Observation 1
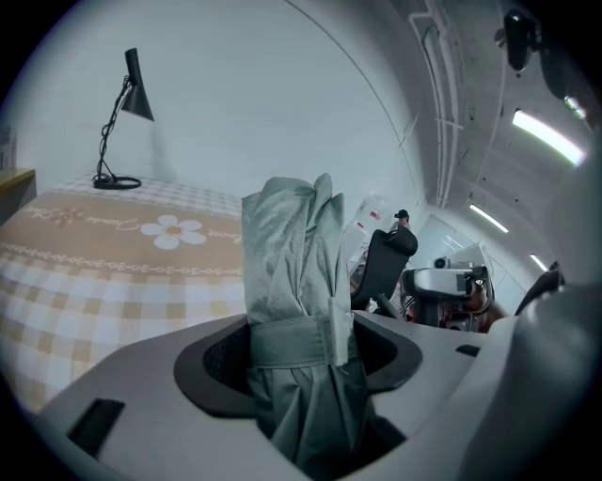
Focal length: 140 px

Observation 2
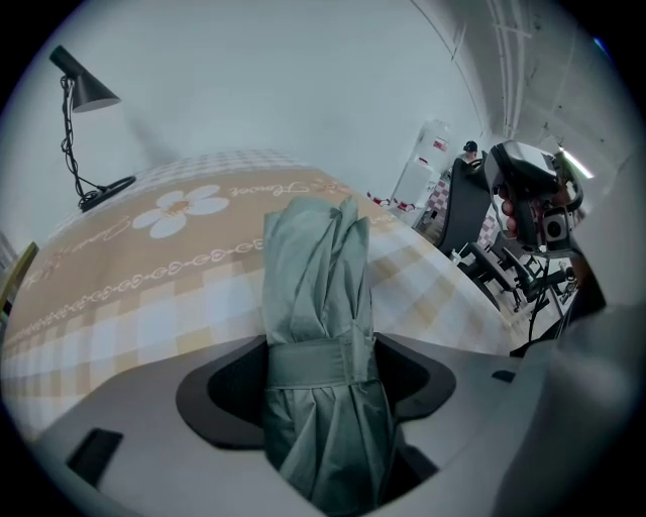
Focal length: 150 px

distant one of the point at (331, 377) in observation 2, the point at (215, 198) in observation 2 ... point at (215, 198) in observation 2
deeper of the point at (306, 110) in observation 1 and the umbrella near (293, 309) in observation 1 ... point at (306, 110) in observation 1
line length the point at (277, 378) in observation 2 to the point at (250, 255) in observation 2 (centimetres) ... 12.3
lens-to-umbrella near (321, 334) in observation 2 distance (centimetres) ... 7.7
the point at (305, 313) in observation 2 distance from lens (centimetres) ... 8.1
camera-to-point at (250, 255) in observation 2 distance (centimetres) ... 15.6
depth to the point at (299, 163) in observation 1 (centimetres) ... 95.9
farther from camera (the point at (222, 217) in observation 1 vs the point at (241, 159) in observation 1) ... point at (241, 159) in observation 1
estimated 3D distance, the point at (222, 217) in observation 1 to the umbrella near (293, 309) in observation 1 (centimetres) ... 53.2
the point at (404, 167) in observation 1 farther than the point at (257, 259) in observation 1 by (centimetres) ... 163.8
